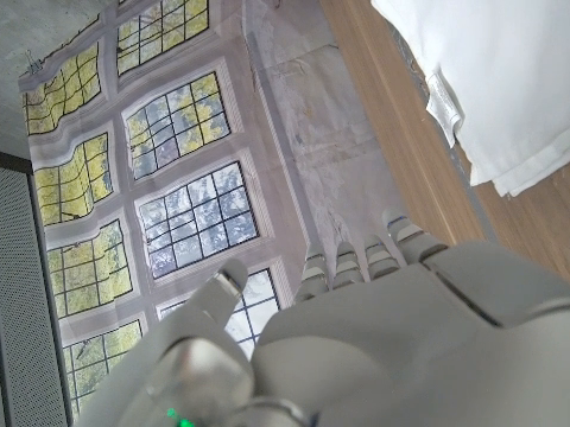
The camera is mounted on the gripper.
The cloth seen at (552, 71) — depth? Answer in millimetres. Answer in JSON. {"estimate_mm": 124}
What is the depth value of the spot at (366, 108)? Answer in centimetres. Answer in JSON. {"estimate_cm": 54.7}
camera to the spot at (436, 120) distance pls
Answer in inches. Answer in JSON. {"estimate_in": 11.0}
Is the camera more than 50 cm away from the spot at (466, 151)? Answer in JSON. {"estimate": false}
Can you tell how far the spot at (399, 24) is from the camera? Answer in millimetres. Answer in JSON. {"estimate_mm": 266}
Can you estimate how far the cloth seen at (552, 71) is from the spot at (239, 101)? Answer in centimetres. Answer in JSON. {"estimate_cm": 59.4}
